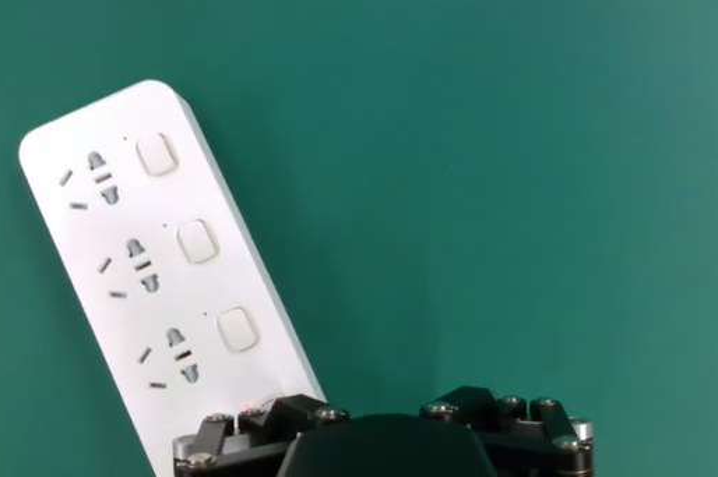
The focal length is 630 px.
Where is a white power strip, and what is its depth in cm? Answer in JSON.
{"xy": [182, 304], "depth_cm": 27.3}
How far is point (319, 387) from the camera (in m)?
0.286
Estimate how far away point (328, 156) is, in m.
0.307
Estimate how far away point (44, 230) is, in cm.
30.0
